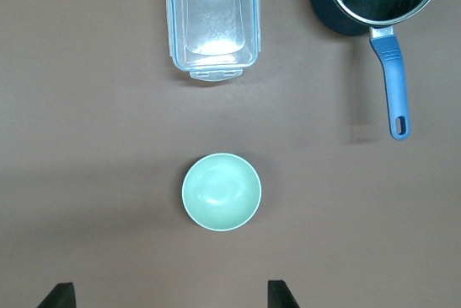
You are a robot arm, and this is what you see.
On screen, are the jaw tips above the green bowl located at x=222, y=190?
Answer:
no
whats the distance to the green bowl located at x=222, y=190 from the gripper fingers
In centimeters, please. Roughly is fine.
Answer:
44
